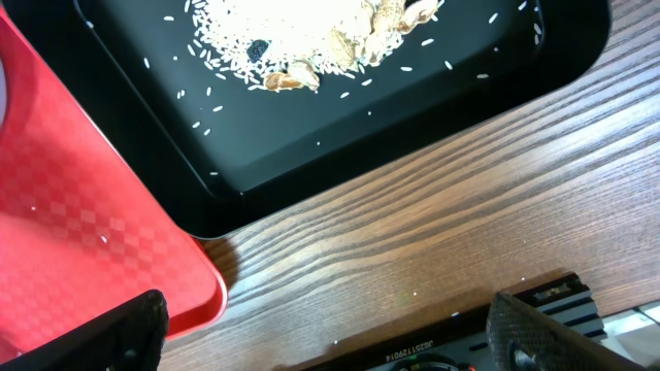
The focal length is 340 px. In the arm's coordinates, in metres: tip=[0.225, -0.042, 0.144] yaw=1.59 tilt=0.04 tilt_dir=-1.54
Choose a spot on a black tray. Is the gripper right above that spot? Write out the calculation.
Black tray: pixel (294, 140)
Where the gripper would land: (337, 144)
Offset right in the image ≈ -0.031 m
Offset up in the image ≈ 0.002 m
Image right, in the arm's axes = (cos(yaw), sin(yaw)) = (cos(1.59), sin(1.59)) = (-0.019, 1.000)
Image up, in the arm's axes = (-sin(yaw), cos(yaw)) = (-1.000, -0.019)
Move = offset right × image right + offset up × image up = -0.031 × (-0.019, 1.000) + 0.002 × (-1.000, -0.019) = (-0.001, -0.031) m
Goal = tip + move = (0.225, -0.042) + (-0.001, -0.031) = (0.224, -0.073) m
Length of the move = √((-0.001)² + (-0.031)²) = 0.031 m
Lined up (within 0.02 m)? 0.031 ≥ 0.02, so no
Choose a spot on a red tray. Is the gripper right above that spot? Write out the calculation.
Red tray: pixel (95, 247)
Where the gripper would land: (337, 144)
Offset right in the image ≈ -0.210 m
Offset up in the image ≈ -0.100 m
Image right, in the arm's axes = (cos(yaw), sin(yaw)) = (cos(1.59), sin(1.59)) = (-0.019, 1.000)
Image up, in the arm's axes = (-sin(yaw), cos(yaw)) = (-1.000, -0.019)
Move = offset right × image right + offset up × image up = -0.210 × (-0.019, 1.000) + (-0.100) × (-1.000, -0.019) = (0.104, -0.208) m
Goal = tip + move = (0.225, -0.042) + (0.104, -0.208) = (0.329, -0.250) m
Length of the move = √(0.104² + (-0.208)²) = 0.233 m
Lined up (within 0.02 m)? 0.233 ≥ 0.02, so no
